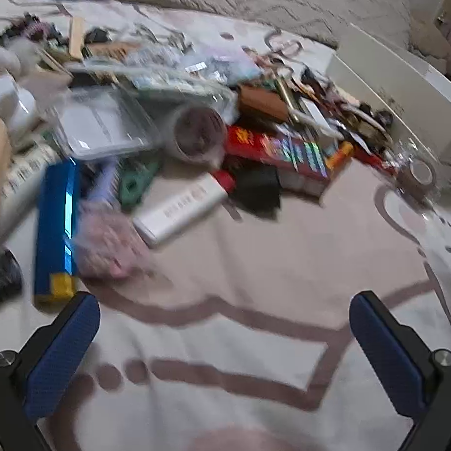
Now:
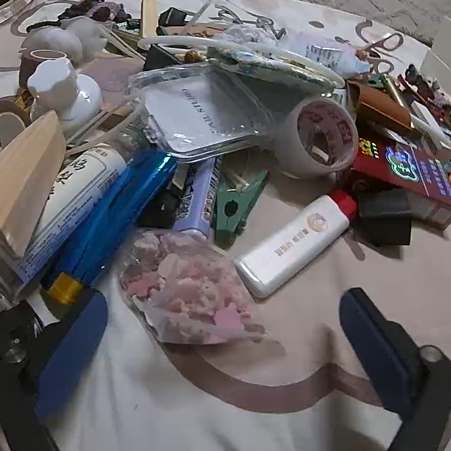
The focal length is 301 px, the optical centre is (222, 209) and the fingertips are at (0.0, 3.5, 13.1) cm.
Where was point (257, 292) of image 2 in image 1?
[150, 241]
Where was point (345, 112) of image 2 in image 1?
[220, 111]
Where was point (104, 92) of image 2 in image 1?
[38, 103]
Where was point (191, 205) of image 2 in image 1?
[101, 183]
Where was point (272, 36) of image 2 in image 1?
[178, 51]
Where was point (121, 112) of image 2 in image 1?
[48, 120]
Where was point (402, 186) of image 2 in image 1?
[274, 165]
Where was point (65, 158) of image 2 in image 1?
[12, 153]
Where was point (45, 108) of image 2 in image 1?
out of view
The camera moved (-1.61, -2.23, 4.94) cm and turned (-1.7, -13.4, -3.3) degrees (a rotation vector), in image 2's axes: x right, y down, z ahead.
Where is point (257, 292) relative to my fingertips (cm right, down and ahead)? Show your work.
Match in image 1: (150, 241)
Lens distortion: small
Corrected for the turn = (150, 241) rotated by (1.7, 13.4, 3.3) degrees = (220, 229)
Parallax in y = 229 - 292 = -63 px
Pixels from centre = 229 - 209 = 20 px
Depth = (focal length × move down - pixels from centre × move ahead) / parallax = (301 × (-2.23) - 20 × 4.94) / (-63) = (-671.23 - 98.8) / (-63) = -770.03 / (-63) = 12.2 cm
Right of the camera ≈ 1.5 cm
Down from the camera ≈ 3.5 cm
From the fingertips = (right, down, depth) - fingertips = (1.5, 3.5, 12.2) - (0.0, 3.5, 13.1) = (1.5, 0.0, -0.9) cm
Between the fingers? yes
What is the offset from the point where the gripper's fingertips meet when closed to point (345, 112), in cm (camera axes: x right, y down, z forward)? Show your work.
Match in image 1: (220, 111)
Lens distortion: too large to triangulate
Estimated depth ≈ 14.8 cm
Right of the camera ≈ 6.7 cm
Down from the camera ≈ -5.3 cm
From the fingertips = (right, down, depth) - fingertips = (6.7, -5.3, 14.8) - (0.0, 3.5, 13.1) = (6.7, -8.8, 1.7) cm
Between the fingers? no
